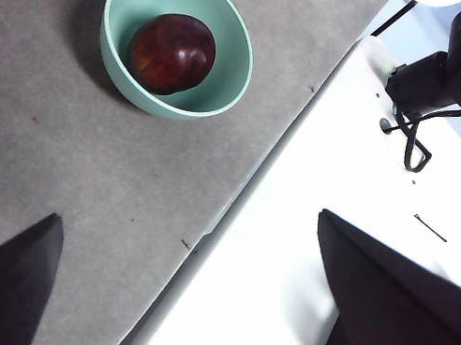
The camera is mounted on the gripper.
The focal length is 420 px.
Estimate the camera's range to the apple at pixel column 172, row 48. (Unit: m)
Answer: about 0.294 m
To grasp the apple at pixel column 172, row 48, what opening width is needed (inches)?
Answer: about 2.5 in
